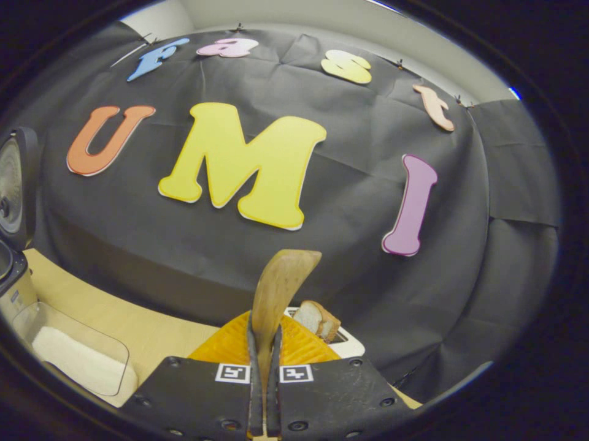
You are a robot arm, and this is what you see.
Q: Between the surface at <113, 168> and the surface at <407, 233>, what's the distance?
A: roughly 0.813 m
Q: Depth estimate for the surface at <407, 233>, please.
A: roughly 0.475 m
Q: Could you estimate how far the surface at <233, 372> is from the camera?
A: roughly 0.054 m
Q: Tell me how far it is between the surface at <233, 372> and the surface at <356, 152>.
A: roughly 0.538 m
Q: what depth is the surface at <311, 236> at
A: roughly 0.444 m
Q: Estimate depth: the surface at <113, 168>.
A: roughly 0.366 m
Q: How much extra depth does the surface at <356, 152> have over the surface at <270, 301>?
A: roughly 0.389 m
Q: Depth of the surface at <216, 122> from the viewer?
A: roughly 0.437 m
